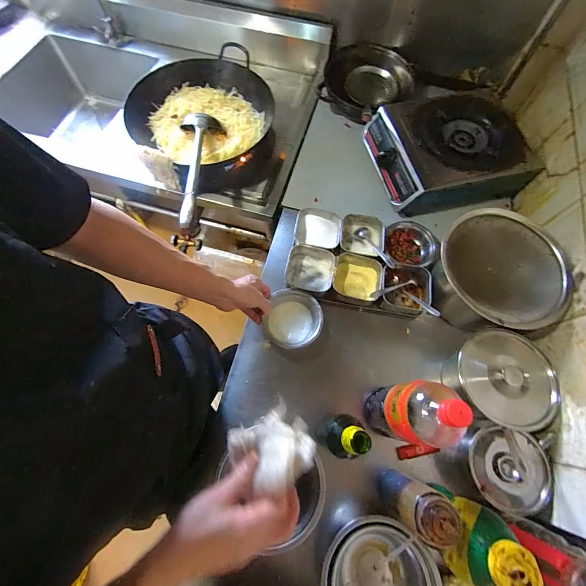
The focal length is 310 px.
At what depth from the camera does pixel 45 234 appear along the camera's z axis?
0.43m

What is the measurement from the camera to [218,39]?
1046 millimetres

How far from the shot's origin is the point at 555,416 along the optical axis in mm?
552

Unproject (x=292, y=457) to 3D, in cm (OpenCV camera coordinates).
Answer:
(0.0, 18.6, 35.6)

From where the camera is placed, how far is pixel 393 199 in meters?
0.78

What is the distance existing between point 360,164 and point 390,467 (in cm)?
75.8

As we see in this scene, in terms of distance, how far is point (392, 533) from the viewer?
1.745ft

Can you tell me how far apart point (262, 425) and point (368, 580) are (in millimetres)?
407

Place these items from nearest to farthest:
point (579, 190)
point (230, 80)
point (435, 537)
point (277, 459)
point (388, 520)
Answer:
point (277, 459), point (435, 537), point (388, 520), point (579, 190), point (230, 80)

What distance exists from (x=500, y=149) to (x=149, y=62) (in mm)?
1255

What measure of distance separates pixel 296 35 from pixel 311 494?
1.23 meters

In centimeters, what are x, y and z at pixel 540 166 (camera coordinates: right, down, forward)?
(61.4, -31.4, 74.8)

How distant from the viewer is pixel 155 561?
311 millimetres

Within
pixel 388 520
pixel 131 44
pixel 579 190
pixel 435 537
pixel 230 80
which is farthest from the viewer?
pixel 131 44

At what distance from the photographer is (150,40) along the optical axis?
3.643 ft

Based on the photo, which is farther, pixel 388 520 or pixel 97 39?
pixel 97 39

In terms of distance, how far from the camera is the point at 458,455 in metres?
0.64

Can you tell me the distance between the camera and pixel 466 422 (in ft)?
1.18

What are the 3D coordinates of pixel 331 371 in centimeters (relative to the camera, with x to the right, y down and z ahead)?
(8.4, 16.9, 66.9)

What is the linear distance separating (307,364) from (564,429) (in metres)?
0.47

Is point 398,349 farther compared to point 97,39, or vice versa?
point 97,39

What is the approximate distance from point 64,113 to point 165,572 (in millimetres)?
1833

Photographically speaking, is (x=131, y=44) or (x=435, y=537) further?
(x=131, y=44)
